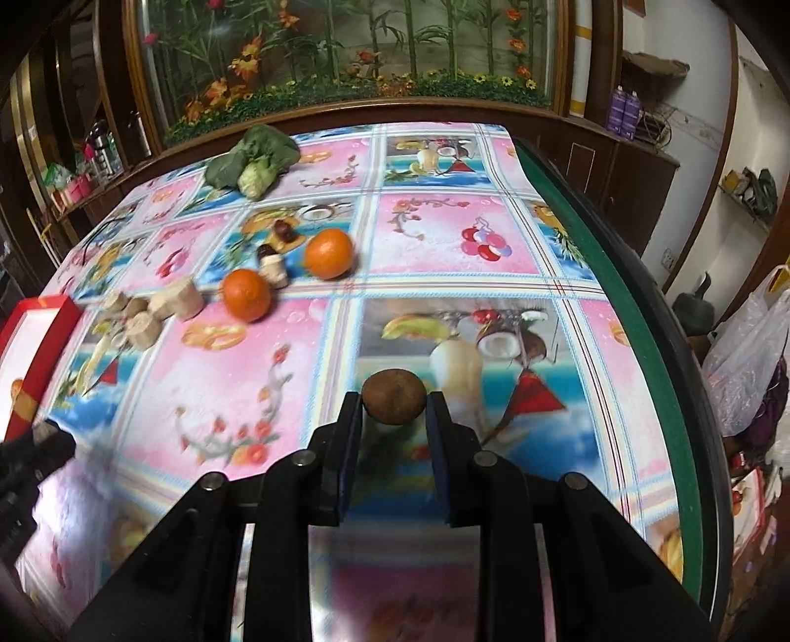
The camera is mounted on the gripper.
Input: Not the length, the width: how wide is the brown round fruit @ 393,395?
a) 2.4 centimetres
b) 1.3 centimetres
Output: a)
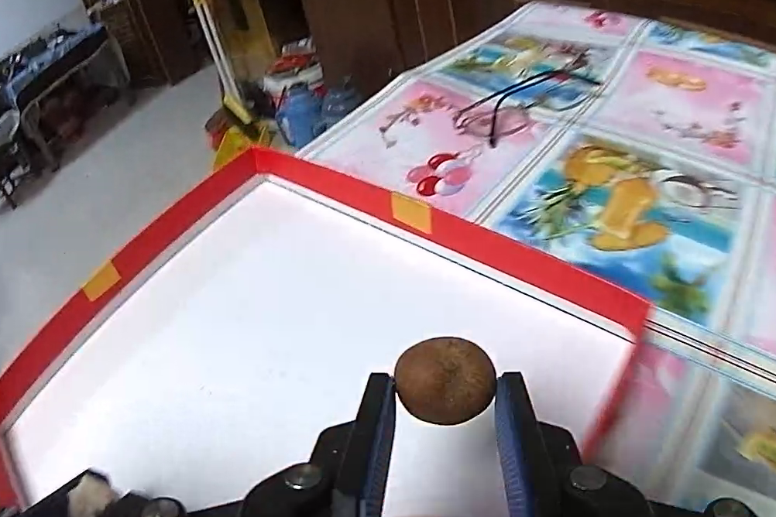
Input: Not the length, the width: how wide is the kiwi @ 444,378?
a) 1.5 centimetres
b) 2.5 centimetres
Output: b)
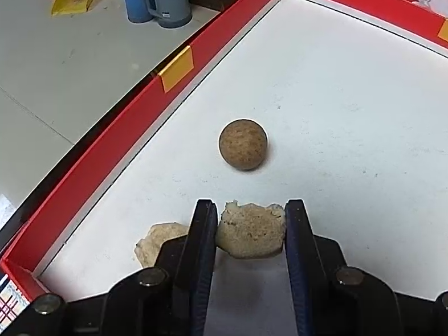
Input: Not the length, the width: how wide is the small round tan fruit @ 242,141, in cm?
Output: 2.1 centimetres.
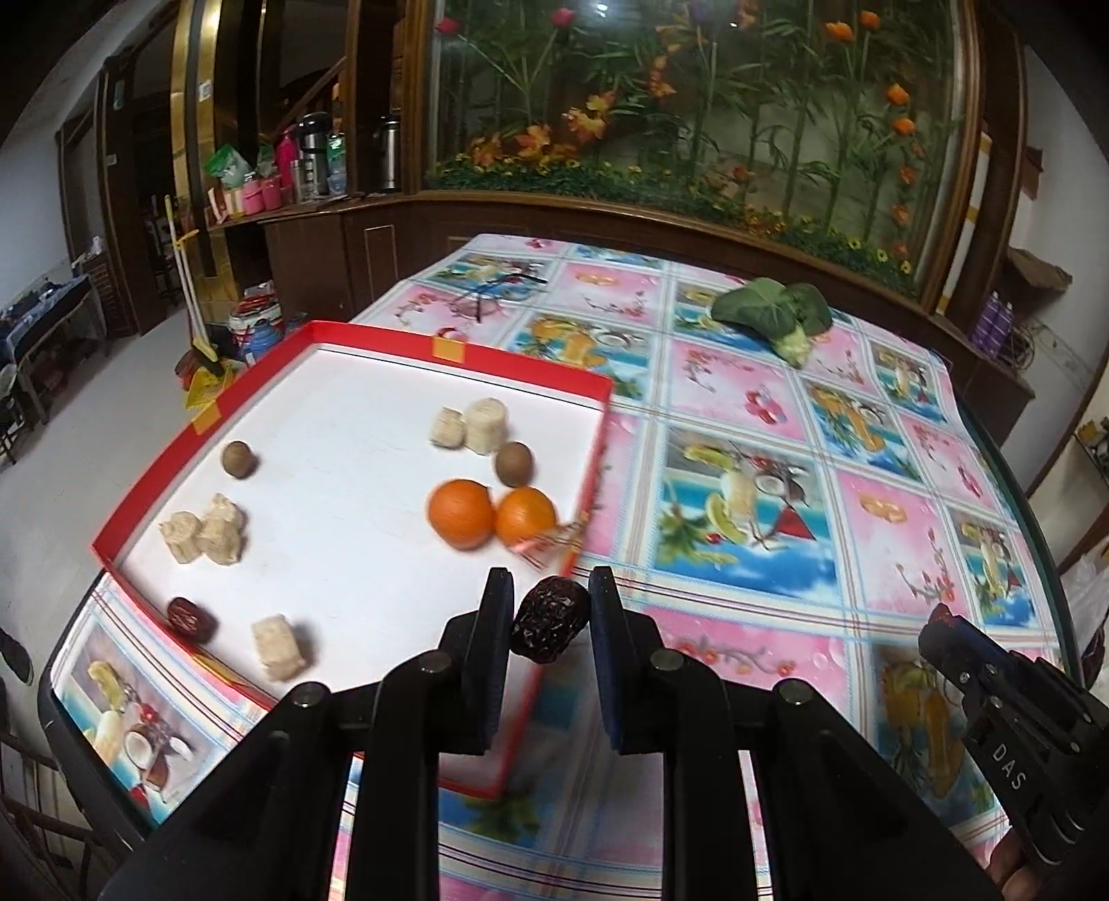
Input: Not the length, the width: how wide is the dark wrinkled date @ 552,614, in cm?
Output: 1.8 centimetres.
